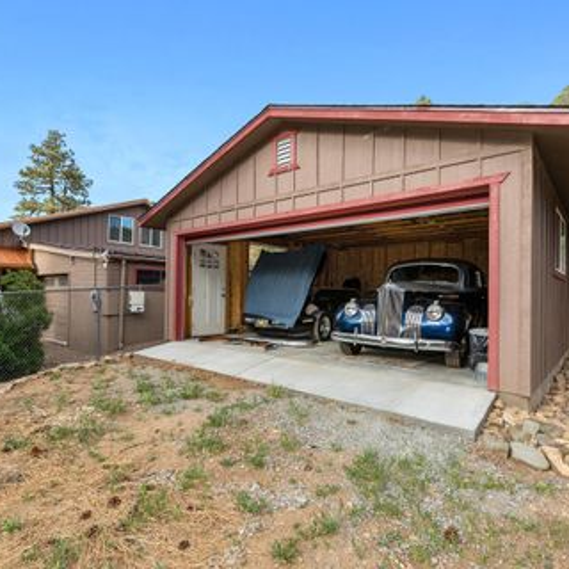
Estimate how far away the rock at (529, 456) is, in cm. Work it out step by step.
Endpoints: (509, 446), (549, 464)
Physical size ≈ 36.5 cm
Apparent size = √((549 - 509)² + (464 - 446)²) = 44 px
Focal length ≈ 370 px
Distance from the camera = focal length × physical size / apparent size = 370 × 36.5 / 44 = 306.9 cm
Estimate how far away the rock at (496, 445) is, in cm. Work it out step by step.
Endpoints: (479, 439), (509, 448)
Physical size ≈ 27.3 cm
Apparent size = √((509 - 479)² + (448 - 439)²) = 31 px
Distance from the camera = focal length × physical size / apparent size = 370 × 27.3 / 31 = 325.8 cm
